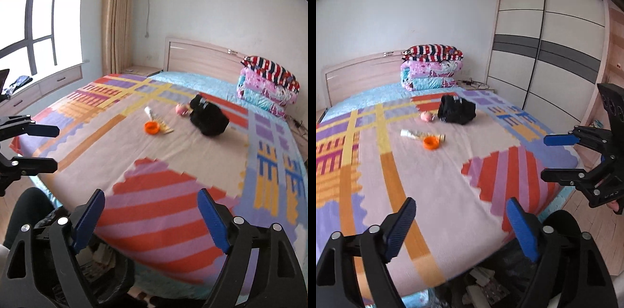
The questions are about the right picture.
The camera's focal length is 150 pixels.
[request] Camera-wise, the crumpled black bag at (457, 110) or the bed at (434, 185), which is closer?
[reply] the bed
[request] What's the distance from my viewpoint to the surface at (509, 121)?
[reply] 431 mm
[request] The yellowish wrapper at (419, 135): more than 200 mm from the lens or not? Reply YES or NO.
[reply] YES
[request] which one closer to camera, the surface at (483, 237) or the wardrobe at (553, 58)?
[reply] the surface at (483, 237)
